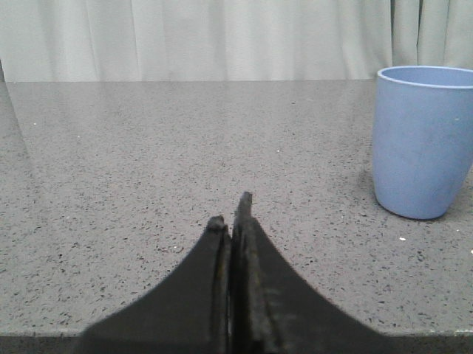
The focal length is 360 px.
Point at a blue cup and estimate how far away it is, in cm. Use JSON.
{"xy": [423, 128], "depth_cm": 24.2}
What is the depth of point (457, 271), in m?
0.228
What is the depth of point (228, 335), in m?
0.090
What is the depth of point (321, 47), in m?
0.743
